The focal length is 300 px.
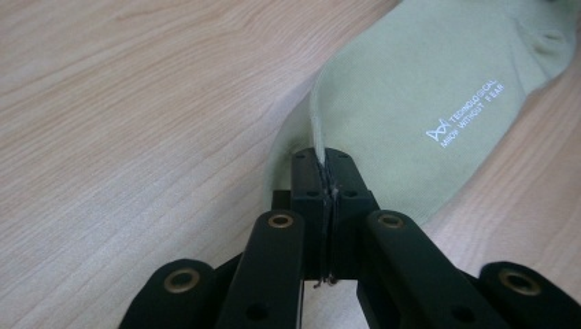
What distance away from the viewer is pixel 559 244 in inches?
5.49

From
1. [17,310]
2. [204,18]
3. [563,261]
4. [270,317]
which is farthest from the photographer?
[204,18]

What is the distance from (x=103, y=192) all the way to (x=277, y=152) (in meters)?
0.08

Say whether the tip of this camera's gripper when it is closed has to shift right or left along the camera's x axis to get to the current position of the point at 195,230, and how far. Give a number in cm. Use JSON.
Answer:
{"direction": "left", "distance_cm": 5.1}

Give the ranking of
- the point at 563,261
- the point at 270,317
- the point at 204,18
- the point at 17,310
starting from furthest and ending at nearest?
the point at 204,18 → the point at 563,261 → the point at 17,310 → the point at 270,317

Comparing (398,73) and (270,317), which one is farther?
(398,73)

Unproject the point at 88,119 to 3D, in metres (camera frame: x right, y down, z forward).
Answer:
(-0.099, -0.022, 0.145)

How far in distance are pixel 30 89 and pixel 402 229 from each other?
0.18 metres

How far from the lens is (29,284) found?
11.9 centimetres

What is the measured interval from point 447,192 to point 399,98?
0.05m

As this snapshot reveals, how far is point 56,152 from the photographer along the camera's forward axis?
138 millimetres

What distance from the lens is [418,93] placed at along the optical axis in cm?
14.7

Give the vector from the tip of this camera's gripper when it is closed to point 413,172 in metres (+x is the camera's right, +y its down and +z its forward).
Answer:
(0.043, -0.004, 0.014)

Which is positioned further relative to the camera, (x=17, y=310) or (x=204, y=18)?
(x=204, y=18)

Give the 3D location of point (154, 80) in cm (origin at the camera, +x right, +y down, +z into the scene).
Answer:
(-7.1, -4.4, 15.5)

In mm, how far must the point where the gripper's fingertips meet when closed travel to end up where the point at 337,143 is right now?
25

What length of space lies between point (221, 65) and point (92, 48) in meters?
0.07

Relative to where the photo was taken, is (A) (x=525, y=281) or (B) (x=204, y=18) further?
(B) (x=204, y=18)

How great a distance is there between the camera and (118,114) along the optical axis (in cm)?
14.7

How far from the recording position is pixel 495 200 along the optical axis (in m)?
0.15

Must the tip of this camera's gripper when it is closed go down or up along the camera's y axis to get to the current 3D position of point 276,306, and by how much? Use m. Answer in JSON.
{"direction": "down", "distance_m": 0.016}

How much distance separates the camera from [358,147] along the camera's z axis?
0.423 ft

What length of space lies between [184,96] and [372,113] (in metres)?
0.09

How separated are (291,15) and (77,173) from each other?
0.14 metres

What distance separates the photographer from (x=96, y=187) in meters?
0.13

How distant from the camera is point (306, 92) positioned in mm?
159

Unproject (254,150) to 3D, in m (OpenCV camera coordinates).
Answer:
(-0.018, -0.007, 0.145)
